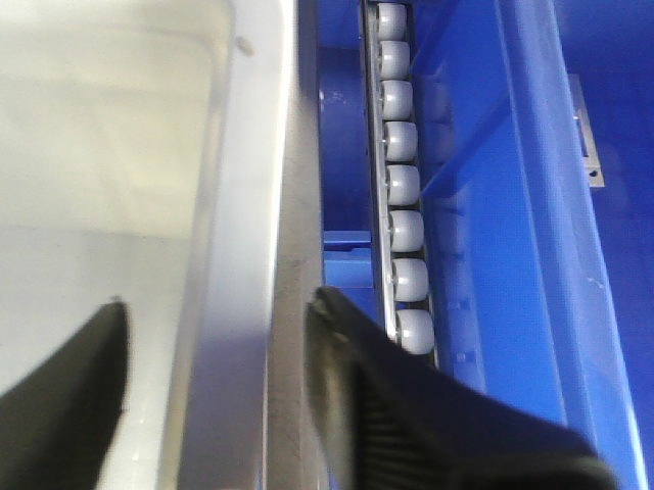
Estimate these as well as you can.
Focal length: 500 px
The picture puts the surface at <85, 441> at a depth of 0.09 metres.
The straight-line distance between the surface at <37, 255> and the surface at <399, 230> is 0.23 metres.
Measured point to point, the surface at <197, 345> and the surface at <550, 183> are 0.14 metres apart.
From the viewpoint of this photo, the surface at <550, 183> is 0.19 metres away.
